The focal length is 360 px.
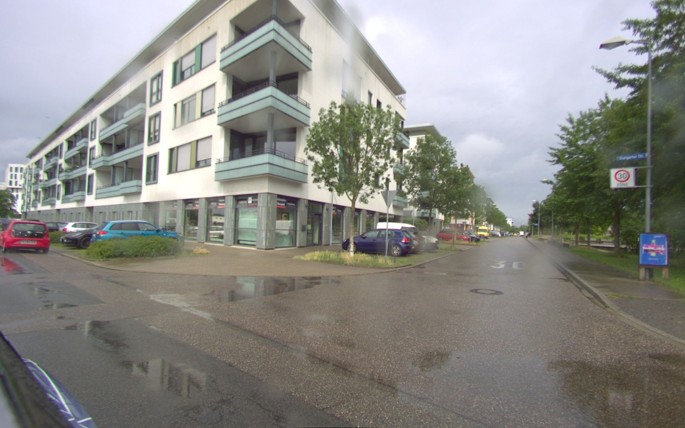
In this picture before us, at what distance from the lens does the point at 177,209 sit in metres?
27.7

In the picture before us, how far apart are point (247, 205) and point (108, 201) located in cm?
2854

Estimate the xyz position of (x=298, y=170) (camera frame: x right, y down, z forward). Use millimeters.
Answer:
(-2340, -2473, 21431)

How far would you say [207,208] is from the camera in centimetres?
2468

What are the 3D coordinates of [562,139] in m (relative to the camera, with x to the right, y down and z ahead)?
(16.24, -5.14, 25.72)

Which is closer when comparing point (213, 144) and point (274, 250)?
point (274, 250)

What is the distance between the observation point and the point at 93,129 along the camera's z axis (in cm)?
4777

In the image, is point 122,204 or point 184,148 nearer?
point 184,148

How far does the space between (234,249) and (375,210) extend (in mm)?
16602

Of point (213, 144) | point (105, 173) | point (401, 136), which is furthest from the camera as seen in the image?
point (105, 173)

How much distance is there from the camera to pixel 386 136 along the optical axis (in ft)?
47.1

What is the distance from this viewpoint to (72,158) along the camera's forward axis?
186 ft

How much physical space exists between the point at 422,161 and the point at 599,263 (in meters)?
13.3

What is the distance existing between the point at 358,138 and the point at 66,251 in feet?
57.3

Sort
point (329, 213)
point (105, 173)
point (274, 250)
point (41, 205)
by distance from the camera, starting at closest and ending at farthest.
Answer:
point (274, 250)
point (329, 213)
point (105, 173)
point (41, 205)

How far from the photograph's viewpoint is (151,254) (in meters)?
15.4

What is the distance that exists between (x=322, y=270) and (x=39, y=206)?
90.5 meters

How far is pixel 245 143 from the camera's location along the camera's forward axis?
2509cm

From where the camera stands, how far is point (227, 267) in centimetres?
1337

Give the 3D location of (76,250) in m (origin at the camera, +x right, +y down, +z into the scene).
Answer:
(-14.65, 2.07, 19.98)

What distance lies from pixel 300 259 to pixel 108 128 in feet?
140

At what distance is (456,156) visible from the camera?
1116 inches

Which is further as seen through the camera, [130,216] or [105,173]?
[105,173]
